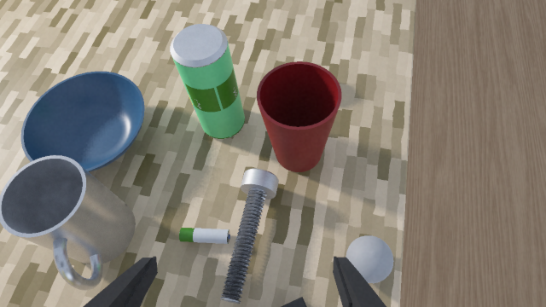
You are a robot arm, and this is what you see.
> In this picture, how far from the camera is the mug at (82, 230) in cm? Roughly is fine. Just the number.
31
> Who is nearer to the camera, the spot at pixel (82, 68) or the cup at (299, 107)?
cup at (299, 107)
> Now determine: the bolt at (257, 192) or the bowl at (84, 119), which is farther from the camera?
bowl
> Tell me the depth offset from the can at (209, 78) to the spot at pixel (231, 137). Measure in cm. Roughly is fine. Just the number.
10
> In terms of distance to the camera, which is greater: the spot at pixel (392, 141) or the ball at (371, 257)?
spot at pixel (392, 141)
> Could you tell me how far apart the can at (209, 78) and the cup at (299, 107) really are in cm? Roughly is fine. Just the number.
11
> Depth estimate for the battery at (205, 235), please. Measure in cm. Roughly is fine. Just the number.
37
